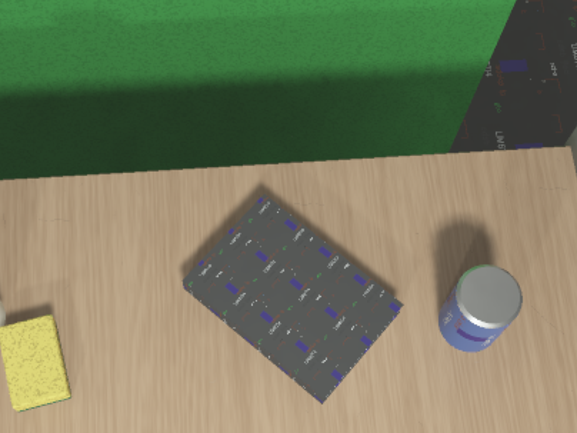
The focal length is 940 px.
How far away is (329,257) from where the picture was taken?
1127 millimetres

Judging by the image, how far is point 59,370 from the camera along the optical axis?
3.488 feet

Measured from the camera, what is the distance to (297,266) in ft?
3.68

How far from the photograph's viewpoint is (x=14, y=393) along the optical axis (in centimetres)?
105.1

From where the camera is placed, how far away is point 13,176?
1.89m

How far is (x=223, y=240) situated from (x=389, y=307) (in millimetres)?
212

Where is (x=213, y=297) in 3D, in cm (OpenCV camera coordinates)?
(-8.8, 9.5, 110.1)

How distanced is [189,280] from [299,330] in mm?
142

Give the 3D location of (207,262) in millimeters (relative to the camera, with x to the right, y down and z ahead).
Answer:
(-96, 54, 1118)

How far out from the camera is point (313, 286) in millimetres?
1112

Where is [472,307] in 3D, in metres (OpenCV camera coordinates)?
(0.200, 0.100, 1.026)

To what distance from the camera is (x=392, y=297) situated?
3.644ft

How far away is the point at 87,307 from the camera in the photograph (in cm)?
112.1

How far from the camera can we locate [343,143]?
74.07 inches
